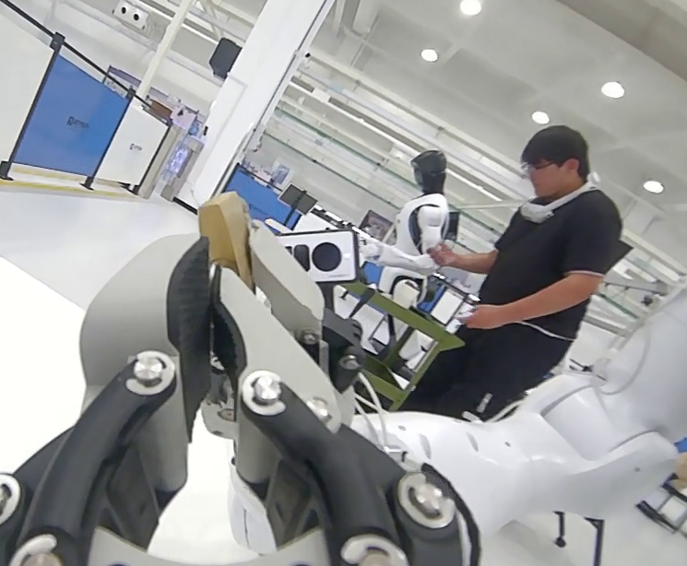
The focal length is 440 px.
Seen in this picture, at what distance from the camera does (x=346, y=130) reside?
6392mm

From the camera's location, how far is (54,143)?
3226mm

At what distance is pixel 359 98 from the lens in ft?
20.532

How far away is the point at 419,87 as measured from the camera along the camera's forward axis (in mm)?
6381

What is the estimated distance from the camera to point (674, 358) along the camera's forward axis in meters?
0.431

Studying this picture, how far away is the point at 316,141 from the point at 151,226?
3.082m

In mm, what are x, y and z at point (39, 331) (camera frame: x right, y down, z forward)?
(-383, 64, 490)

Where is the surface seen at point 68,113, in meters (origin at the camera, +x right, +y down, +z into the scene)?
(-2.238, -1.426, 3.208)

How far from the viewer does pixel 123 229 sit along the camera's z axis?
3472 millimetres

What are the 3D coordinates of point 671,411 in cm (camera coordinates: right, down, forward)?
(27.3, 10.8, 43.3)

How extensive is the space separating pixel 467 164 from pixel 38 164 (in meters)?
5.414

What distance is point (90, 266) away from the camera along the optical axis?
7.824 feet

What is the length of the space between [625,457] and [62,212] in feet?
11.261

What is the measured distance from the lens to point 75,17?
16.452ft

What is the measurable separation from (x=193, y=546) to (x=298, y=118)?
644.3cm

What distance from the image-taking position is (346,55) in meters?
6.083
